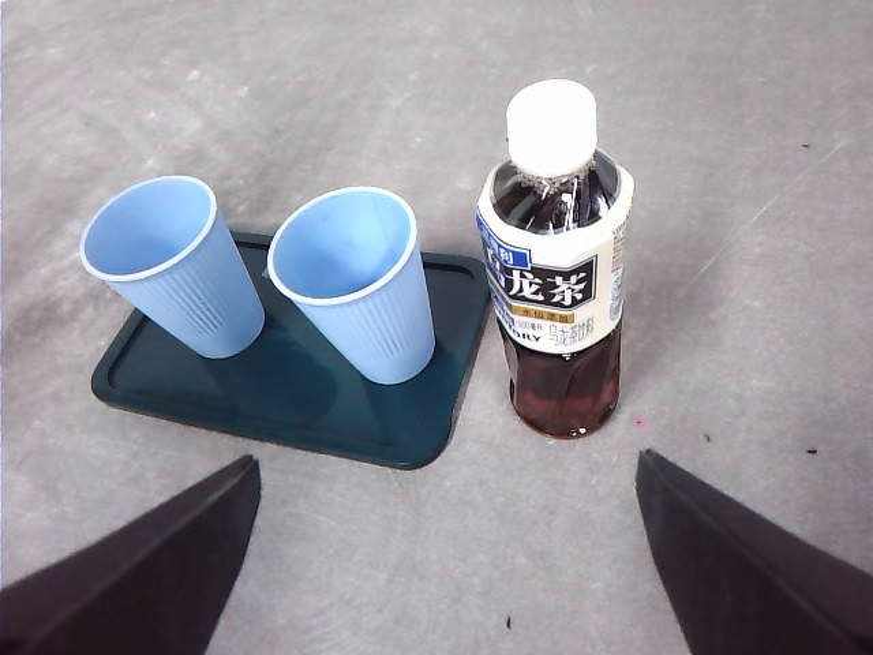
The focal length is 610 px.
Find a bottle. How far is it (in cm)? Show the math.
Pixel: (553, 208)
Edge pixels: (484, 253), (622, 262)
Size in the image = √((622 − 484)² + (262 − 253)²) = 138 px
Actual size ≈ 5.5 cm
Depth = focal length × actual size / size in the image = 610 × 5.5 / 138 = 24.3 cm
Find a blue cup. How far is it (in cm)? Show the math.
Pixel: (158, 244)
Edge pixels: (147, 314), (220, 216)
Size in the image = √((220 − 147)² + (314 − 216)²) = 122 px
Actual size ≈ 7.5 cm
Depth = focal length × actual size / size in the image = 610 × 7.5 / 122 = 37.5 cm
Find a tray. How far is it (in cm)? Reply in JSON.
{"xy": [289, 392], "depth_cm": 41.0}
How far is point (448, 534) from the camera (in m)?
0.343
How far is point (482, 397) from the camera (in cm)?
38.7
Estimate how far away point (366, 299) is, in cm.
31.1
